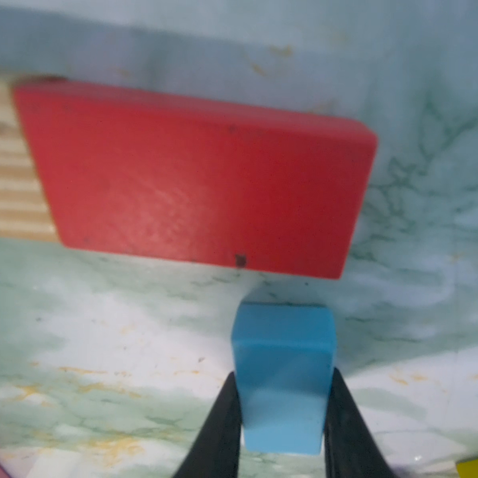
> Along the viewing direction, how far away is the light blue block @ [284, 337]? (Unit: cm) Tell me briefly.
Around 7.3 centimetres.
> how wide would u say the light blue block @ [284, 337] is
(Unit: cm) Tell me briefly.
About 2.8 centimetres, judging by the image.
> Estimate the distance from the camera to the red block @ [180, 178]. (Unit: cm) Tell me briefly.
Roughly 5.0 centimetres from the viewpoint.
